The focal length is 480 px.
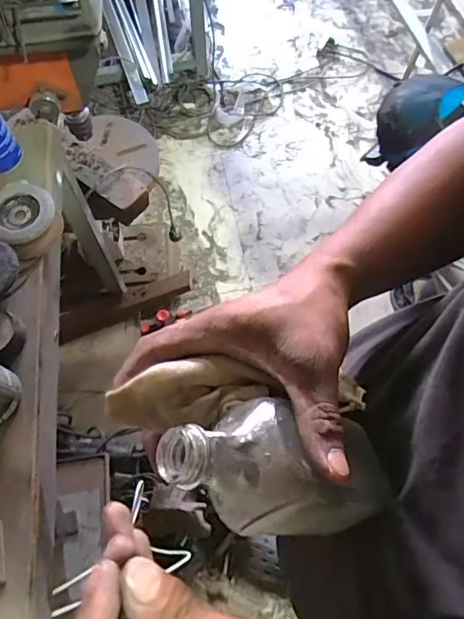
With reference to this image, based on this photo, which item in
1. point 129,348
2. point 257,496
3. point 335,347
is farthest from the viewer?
point 129,348

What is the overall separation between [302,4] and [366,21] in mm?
313

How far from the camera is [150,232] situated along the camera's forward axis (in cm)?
162.6

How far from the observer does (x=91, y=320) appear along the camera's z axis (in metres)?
1.222

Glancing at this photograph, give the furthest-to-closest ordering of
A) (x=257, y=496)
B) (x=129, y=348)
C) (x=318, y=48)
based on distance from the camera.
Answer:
(x=318, y=48), (x=129, y=348), (x=257, y=496)

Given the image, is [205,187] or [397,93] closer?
[397,93]

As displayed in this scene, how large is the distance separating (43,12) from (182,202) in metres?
1.149

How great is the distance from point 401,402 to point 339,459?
8.5 cm

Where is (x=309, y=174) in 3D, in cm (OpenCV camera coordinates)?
(30.1, -53.8, 181.3)

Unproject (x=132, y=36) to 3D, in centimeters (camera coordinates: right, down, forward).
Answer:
(-42.0, -116.0, 182.5)

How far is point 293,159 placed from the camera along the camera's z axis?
6.009 feet

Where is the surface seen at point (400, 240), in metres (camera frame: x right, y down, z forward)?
(0.132, -0.057, 0.379)

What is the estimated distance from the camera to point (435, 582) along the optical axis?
30.2cm

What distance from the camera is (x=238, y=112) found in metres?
1.906

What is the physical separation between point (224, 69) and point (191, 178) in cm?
60.5

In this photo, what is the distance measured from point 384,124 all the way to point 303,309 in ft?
2.340

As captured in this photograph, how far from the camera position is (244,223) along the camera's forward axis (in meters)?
1.748

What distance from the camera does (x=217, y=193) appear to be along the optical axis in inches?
70.07

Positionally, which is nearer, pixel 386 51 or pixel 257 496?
pixel 257 496

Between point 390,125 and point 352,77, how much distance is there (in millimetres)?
1232

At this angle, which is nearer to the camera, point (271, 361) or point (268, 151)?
point (271, 361)

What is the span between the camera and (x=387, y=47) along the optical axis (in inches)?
75.06

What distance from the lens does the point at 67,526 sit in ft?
2.609
